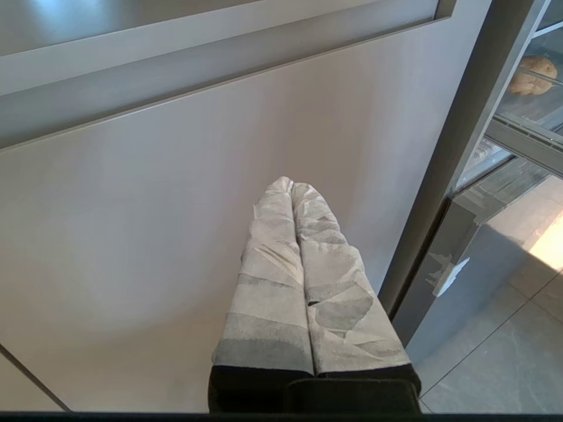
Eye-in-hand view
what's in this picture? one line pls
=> A gripper with two pale, tape-wrapped fingers points at a smooth light grey panel, with glass shelving and a tiled floor off to the right.
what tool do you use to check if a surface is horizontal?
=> A spirit level
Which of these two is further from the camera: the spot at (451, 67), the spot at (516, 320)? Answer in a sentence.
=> Between the spot at (451, 67) and the spot at (516, 320), the object deeper in the scene is the spot at (516, 320).
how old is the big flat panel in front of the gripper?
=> Can't tell its age from a photo.
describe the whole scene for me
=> The wrapped fingers of a gripper reach up from the bottom edge toward a large plain panel with a recessed strip along its top. To the right are a grey frame and glass shelves with a brownish, rounded item on one of them. Below that, a grey tiled floor catches a patch of bright light.
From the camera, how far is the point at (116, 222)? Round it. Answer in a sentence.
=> Measured from the camera, the point at (116, 222) is 27 centimeters away.
